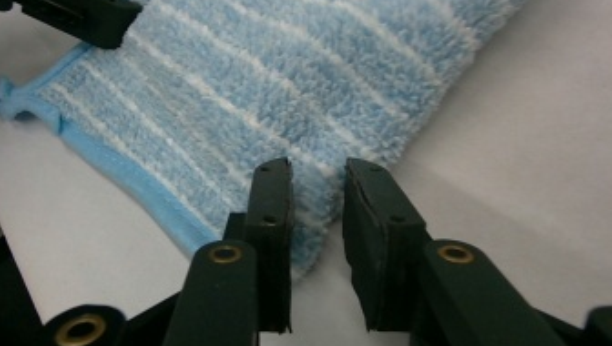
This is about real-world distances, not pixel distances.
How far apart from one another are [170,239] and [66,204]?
52 mm

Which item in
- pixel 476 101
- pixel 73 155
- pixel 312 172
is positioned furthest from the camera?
pixel 73 155

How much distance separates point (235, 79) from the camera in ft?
0.432

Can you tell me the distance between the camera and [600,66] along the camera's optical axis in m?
0.120

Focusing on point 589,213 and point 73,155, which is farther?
point 73,155

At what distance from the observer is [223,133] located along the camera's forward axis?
13.1 centimetres

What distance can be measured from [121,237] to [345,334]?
0.083 metres

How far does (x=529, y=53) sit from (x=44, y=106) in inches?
7.21

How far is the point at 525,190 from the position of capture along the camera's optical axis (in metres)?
0.109

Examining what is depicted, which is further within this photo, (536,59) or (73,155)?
(73,155)

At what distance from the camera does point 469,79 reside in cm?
12.9

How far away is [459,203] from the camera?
0.112 metres

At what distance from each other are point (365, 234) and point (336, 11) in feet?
0.238

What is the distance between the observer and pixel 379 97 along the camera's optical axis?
104 mm

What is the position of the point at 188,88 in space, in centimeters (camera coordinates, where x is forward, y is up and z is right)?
(14.0, 3.0, -4.2)

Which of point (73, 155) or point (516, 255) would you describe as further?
point (73, 155)

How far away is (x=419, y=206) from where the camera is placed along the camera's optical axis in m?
0.115

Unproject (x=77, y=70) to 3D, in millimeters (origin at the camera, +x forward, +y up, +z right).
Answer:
(161, 44, -97)

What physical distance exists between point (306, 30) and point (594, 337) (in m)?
0.101

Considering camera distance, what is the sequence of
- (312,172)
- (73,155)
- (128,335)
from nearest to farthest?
(128,335) → (312,172) → (73,155)

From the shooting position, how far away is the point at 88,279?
13.1cm

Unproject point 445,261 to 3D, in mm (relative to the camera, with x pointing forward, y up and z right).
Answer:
(64, -14, 22)

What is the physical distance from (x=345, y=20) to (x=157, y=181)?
0.083 m
